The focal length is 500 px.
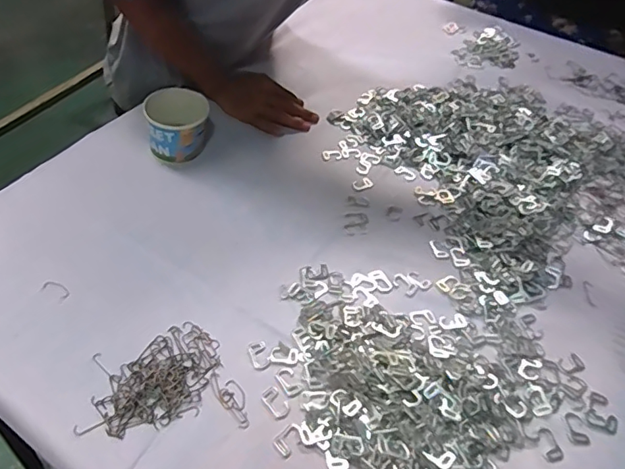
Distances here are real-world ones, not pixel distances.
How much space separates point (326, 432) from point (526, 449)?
0.646 feet

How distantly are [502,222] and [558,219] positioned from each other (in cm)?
9.1

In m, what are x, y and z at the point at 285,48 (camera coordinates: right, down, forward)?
(-0.057, -0.359, 0.973)

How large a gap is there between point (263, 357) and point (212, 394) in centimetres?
7.0

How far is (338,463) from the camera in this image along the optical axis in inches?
19.07

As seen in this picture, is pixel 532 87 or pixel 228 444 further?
pixel 532 87

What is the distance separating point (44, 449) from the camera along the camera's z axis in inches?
17.20

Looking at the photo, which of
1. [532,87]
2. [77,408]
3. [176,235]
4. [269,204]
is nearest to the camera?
[77,408]

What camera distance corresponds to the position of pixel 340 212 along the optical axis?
713 millimetres

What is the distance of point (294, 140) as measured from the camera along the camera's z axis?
2.656 ft

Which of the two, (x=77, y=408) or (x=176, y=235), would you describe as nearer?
(x=77, y=408)

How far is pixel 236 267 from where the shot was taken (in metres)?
0.620

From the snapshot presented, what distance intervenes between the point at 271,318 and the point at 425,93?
20.08 inches

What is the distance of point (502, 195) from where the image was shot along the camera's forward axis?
75.4 cm

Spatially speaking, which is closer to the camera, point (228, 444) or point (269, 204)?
point (228, 444)

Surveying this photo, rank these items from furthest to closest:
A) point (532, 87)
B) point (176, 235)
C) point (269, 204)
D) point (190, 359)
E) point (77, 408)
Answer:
1. point (532, 87)
2. point (269, 204)
3. point (176, 235)
4. point (190, 359)
5. point (77, 408)

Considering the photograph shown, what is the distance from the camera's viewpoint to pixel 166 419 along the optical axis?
18.74 inches

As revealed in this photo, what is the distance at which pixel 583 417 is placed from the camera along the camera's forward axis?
0.571 metres

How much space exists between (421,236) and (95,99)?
1274 millimetres

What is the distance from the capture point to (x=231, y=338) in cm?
55.1

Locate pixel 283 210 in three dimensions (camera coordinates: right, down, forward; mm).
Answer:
(-43, -33, 700)

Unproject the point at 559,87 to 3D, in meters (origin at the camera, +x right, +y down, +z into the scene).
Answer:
(0.447, -0.273, 1.029)

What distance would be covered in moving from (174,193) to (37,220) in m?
0.184
